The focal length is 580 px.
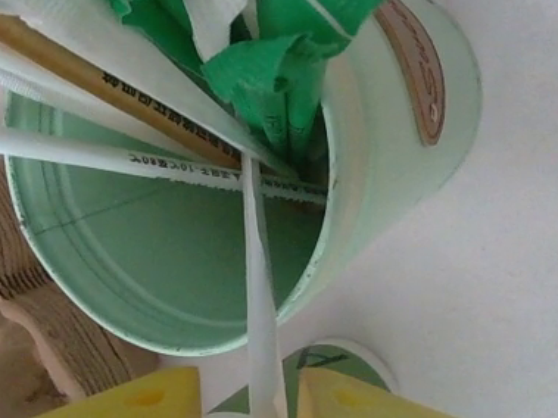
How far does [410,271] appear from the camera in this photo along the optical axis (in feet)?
0.920

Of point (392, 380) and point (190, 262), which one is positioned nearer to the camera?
point (190, 262)

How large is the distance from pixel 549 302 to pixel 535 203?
4.3 cm

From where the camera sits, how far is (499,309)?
265mm

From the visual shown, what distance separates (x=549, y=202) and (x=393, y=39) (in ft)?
0.411

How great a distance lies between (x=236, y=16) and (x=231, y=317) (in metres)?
0.115

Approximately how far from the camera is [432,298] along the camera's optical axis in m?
0.278

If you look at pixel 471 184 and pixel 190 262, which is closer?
pixel 190 262

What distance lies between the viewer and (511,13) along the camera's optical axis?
0.234 metres

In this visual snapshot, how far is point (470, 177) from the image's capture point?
25.7 centimetres

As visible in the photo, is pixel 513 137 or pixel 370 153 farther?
pixel 513 137

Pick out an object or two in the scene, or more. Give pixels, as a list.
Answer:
- wrapped straw (259, 321)

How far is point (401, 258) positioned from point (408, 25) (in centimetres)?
13.3

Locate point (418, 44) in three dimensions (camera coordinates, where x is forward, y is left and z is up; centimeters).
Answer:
(17.4, -4.2, 4.9)

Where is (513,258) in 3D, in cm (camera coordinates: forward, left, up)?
(25.7, -10.1, -2.1)

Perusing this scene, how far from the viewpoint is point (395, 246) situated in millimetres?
281

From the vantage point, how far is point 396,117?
150mm

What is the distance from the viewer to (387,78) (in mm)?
148
